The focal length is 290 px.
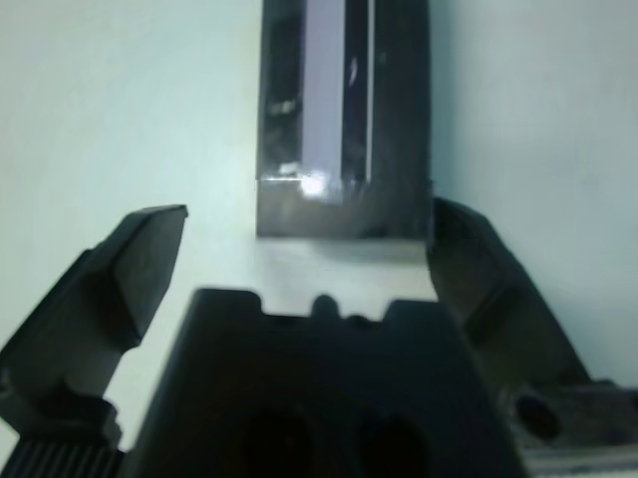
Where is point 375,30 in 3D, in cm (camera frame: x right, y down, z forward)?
(2.3, -6.9, 9.5)

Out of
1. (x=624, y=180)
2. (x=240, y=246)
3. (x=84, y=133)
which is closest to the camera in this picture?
(x=624, y=180)

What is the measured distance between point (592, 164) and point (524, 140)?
0.022 meters

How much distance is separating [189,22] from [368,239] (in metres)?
0.143

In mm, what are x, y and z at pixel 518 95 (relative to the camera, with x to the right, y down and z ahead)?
(75, -51, 101)

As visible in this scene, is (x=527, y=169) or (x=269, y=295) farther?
(x=269, y=295)

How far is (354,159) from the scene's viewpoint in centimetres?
9.6

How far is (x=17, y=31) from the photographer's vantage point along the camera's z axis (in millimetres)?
189

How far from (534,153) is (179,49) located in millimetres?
164

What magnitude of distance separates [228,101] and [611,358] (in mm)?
178

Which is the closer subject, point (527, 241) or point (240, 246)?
point (527, 241)

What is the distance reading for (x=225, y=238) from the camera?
0.139 m

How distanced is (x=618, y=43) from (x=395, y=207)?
94 mm

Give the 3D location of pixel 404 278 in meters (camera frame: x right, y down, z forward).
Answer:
(0.038, 0.014, 0.112)

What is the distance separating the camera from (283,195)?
0.103 meters

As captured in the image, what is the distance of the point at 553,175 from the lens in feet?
0.320

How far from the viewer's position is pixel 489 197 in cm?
10.4

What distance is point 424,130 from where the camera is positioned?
91mm

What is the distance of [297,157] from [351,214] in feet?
0.090

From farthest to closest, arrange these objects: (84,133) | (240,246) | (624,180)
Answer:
(84,133) > (240,246) > (624,180)

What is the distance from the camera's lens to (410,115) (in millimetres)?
92

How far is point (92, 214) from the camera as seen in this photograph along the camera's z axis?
16.5 cm

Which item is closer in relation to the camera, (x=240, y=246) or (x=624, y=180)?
(x=624, y=180)
